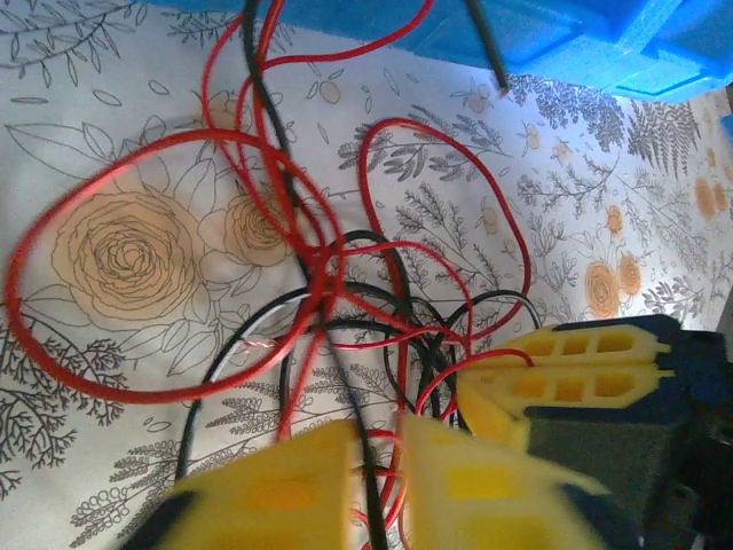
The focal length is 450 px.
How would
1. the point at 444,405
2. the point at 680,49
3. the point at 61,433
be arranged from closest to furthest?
the point at 61,433
the point at 444,405
the point at 680,49

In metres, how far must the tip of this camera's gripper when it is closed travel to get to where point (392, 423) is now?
0.084

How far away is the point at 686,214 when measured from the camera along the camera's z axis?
0.373 metres

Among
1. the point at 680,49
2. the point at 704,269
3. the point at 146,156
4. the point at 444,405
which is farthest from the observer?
the point at 704,269

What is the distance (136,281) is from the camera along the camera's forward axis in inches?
5.10

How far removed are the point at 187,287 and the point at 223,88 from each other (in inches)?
2.74

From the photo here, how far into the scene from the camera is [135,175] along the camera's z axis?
0.437 ft

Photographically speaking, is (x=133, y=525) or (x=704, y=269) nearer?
(x=133, y=525)

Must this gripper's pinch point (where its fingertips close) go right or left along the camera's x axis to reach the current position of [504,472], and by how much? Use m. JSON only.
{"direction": "right", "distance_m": 0.019}

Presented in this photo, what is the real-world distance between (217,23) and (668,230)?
350 millimetres

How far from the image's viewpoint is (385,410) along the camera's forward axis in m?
0.173

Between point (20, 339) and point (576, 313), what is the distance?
0.255 meters

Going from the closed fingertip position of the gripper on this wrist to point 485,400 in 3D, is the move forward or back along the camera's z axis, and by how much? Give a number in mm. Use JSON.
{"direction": "forward", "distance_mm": 47}

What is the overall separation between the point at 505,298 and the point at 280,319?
12.1 cm

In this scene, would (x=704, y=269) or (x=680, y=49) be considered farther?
(x=704, y=269)

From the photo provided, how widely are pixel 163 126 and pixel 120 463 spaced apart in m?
0.100

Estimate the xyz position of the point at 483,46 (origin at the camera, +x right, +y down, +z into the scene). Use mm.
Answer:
(46, -93, 181)

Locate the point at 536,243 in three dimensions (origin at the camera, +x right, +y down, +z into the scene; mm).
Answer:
(91, -18, 244)

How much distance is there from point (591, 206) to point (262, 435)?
0.801 feet

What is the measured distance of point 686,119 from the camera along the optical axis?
403mm

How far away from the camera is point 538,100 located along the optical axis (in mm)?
265

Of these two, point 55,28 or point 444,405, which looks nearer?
point 55,28

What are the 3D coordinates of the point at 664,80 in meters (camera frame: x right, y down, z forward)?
(0.181, -0.120, 0.272)

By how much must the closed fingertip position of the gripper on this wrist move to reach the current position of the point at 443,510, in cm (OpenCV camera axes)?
(0.8, -0.3, -3.5)

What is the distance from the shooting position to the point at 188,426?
0.430 ft

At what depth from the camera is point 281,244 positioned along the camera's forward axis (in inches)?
6.19

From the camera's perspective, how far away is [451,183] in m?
0.211
